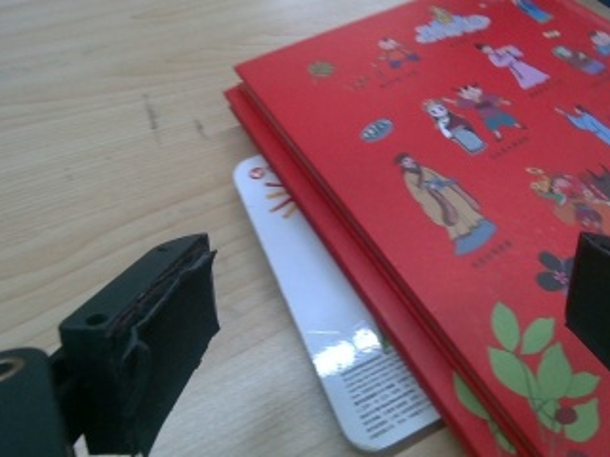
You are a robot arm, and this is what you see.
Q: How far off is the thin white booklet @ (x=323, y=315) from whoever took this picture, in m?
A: The camera is separated from the thin white booklet @ (x=323, y=315) by 0.147 m.
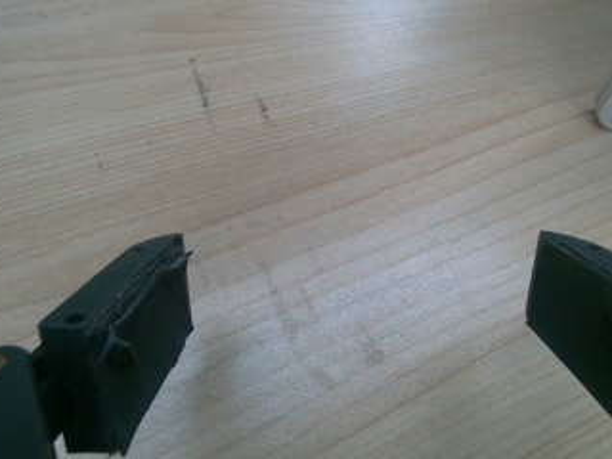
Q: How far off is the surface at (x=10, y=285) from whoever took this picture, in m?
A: The camera is separated from the surface at (x=10, y=285) by 0.129 m.
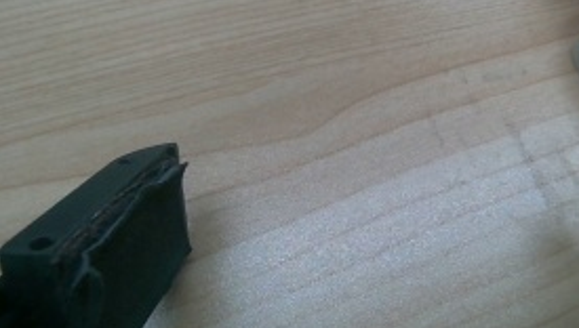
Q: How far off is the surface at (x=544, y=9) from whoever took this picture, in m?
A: The camera is separated from the surface at (x=544, y=9) by 0.124 m.
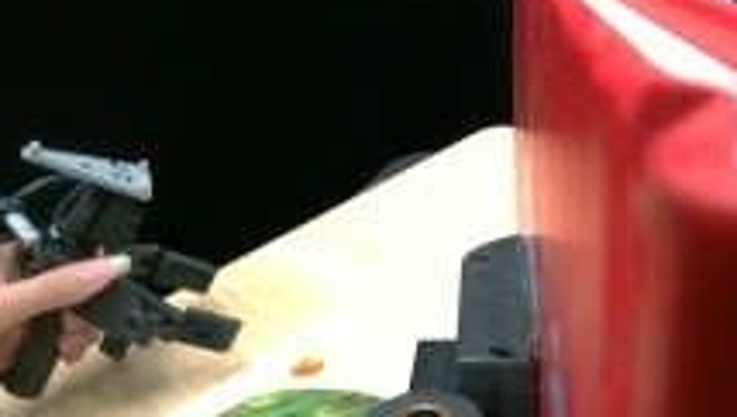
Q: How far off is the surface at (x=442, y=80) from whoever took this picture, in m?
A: The camera is separated from the surface at (x=442, y=80) by 1.874 m.
